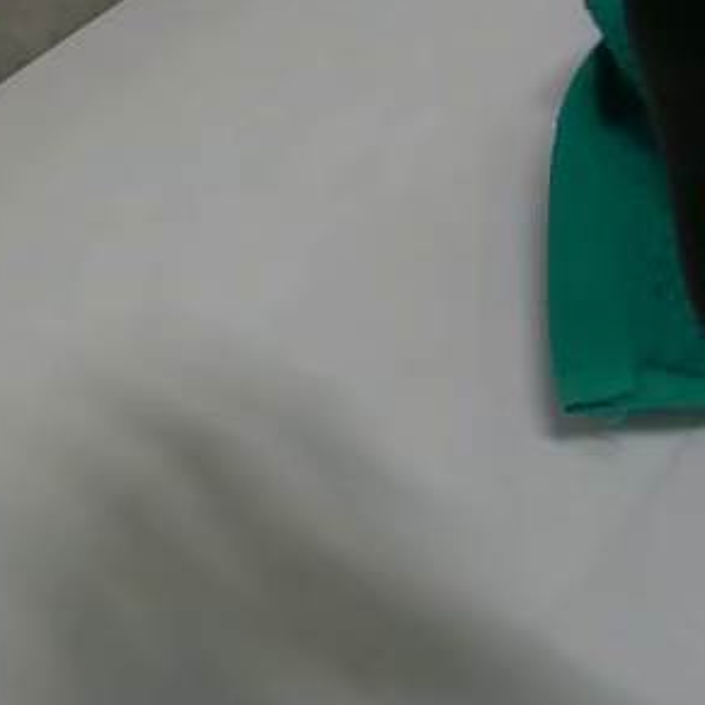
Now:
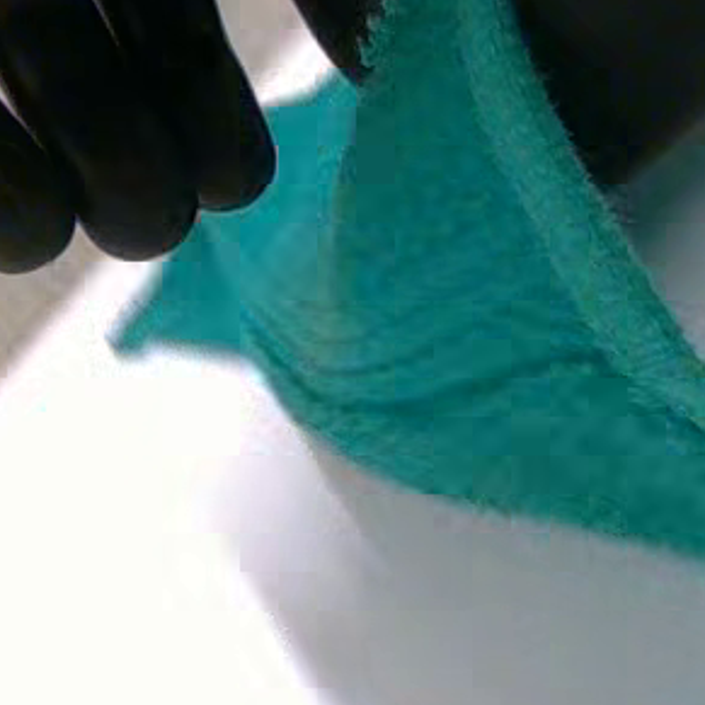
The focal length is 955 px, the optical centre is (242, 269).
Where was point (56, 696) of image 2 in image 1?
out of view
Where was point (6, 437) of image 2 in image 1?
out of view
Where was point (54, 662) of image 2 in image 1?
out of view
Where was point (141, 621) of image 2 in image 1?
out of view
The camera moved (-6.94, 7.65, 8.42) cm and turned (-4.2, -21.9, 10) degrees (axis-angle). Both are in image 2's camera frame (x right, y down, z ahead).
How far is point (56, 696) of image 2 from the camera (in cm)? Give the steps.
Match in image 1: out of view, so can't triangulate
Estimated depth ≈ 31.9 cm
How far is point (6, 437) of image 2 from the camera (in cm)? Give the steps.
Match in image 1: out of view, so can't triangulate
Estimated depth ≈ 48.5 cm
